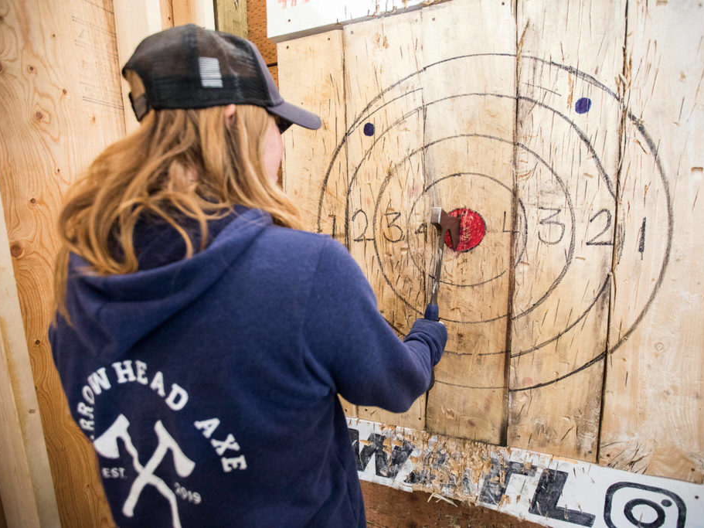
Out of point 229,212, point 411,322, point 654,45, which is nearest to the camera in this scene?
point 229,212

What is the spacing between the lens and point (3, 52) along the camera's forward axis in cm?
106

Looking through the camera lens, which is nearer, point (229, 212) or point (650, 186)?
point (229, 212)

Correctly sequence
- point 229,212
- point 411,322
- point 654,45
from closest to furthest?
point 229,212
point 654,45
point 411,322

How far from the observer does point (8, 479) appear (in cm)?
118

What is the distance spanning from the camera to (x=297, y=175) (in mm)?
1206

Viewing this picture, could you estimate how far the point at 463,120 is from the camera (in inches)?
38.1

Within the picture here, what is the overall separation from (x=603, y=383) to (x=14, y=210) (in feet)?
5.23

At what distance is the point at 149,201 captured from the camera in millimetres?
520

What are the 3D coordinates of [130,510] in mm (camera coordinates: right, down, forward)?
(-339, 378, 617)

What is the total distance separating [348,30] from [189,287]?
0.89 m

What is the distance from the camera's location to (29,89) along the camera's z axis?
1088mm

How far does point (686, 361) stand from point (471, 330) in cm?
46

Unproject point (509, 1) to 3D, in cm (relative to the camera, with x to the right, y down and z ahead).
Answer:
(36, -60, 89)

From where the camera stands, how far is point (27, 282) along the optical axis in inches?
45.3

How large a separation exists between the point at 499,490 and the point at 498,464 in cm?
6

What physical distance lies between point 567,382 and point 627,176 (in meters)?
0.50

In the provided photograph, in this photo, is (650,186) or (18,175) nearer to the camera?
(650,186)

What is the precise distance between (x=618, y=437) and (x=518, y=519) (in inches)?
13.6

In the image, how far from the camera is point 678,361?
2.74ft

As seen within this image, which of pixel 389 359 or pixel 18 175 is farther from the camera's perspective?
pixel 18 175

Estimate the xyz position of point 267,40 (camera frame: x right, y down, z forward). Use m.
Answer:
(-0.27, -0.72, 1.29)

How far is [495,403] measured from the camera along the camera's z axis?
102 cm
